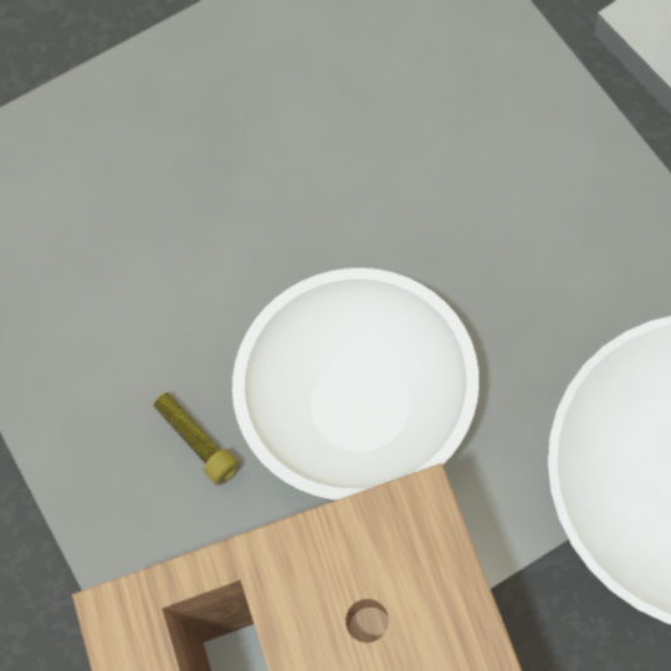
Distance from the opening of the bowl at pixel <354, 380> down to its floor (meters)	0.026
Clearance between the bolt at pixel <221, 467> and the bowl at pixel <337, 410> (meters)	0.014
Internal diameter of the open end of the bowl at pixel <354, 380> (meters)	0.079
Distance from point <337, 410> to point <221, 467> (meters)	0.048
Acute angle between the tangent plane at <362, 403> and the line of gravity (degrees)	90
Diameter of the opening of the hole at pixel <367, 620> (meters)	0.013
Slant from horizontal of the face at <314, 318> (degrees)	51
